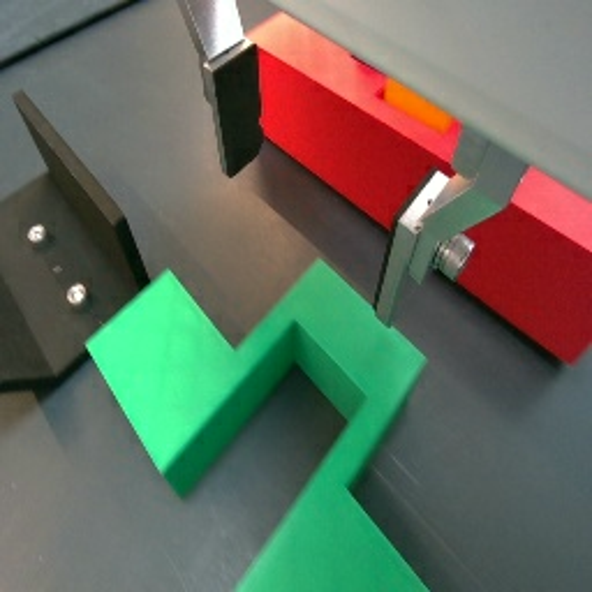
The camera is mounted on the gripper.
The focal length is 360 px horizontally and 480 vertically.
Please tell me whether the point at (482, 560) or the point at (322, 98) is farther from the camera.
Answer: The point at (322, 98).
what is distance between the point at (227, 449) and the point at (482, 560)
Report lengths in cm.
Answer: 11.2cm.
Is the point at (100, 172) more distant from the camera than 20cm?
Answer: Yes.
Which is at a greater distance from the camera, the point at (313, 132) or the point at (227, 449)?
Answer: The point at (313, 132).
